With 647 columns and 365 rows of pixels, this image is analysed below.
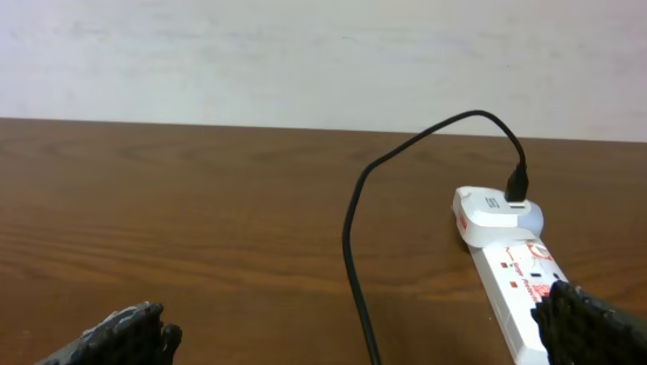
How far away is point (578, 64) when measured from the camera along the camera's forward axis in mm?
538

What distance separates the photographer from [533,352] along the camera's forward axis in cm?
24.7

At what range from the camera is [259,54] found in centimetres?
56.7

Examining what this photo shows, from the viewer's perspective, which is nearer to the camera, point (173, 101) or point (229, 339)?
point (229, 339)

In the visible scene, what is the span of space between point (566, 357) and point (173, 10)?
1.985ft

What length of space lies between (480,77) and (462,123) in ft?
0.25

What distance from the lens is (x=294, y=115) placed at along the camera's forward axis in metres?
0.61

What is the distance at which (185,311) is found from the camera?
0.30 m

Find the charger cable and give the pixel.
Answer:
(348, 260)

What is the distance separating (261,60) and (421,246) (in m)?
0.37

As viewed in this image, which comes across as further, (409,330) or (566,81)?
(566,81)

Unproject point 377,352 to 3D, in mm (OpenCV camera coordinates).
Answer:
(38, 121, 267)

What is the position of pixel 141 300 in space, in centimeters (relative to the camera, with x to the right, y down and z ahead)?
(-14.7, 9.6, 31.1)

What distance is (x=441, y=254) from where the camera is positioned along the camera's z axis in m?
0.36

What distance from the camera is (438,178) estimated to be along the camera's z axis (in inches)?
18.99

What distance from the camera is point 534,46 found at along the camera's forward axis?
20.92 inches

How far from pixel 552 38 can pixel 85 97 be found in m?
0.71

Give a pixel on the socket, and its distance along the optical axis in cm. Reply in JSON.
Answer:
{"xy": [513, 278], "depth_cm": 29.8}

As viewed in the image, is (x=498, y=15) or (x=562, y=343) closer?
(x=562, y=343)
